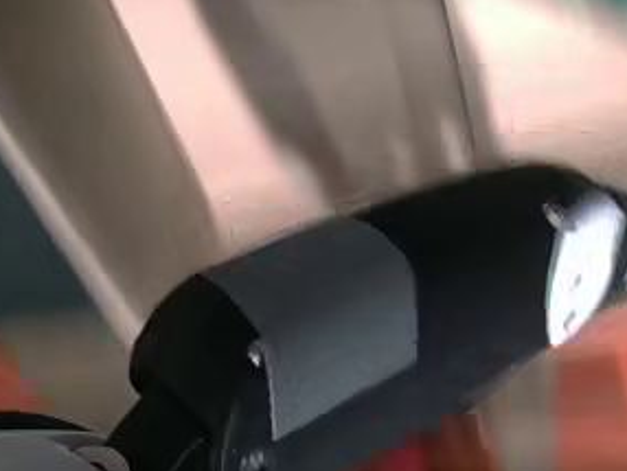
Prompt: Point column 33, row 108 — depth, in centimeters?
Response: roughly 24.9 cm

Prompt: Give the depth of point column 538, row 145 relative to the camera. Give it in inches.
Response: roughly 13.5 in

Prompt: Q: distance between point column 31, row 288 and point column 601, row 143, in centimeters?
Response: roughly 25.8 cm

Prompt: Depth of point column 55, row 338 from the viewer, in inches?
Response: roughly 16.7 in

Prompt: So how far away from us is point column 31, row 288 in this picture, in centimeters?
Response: roughly 40.2 cm

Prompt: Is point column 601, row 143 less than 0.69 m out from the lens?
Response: yes

